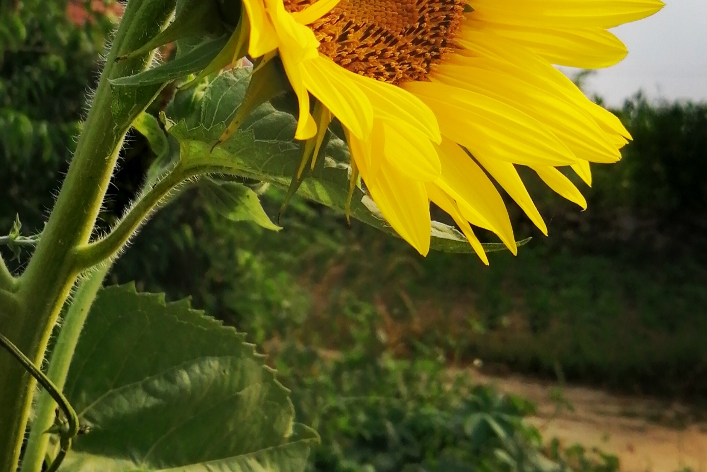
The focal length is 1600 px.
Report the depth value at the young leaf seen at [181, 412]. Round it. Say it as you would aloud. Twenty inches.
